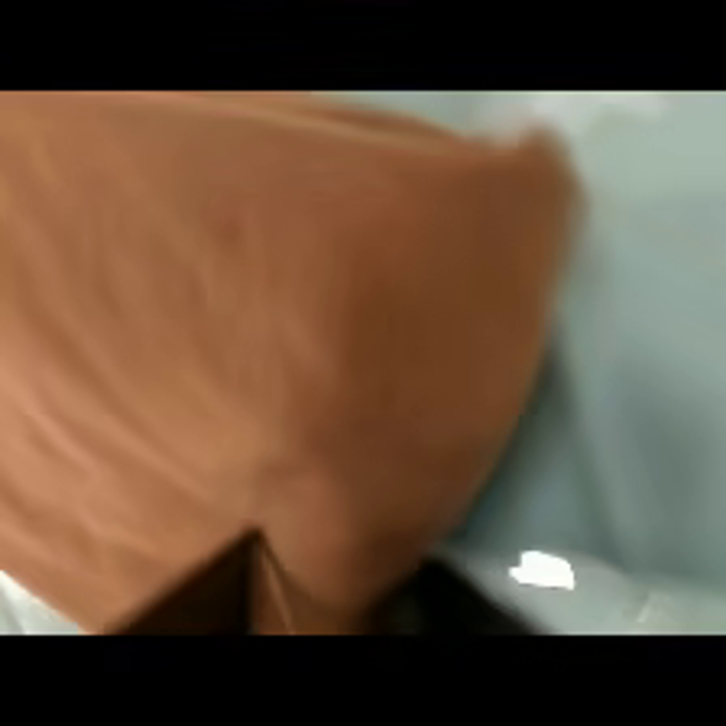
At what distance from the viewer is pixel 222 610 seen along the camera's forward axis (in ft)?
0.461

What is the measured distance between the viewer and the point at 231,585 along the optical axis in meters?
0.153

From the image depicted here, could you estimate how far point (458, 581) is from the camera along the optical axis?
0.156 m

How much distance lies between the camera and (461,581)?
157mm
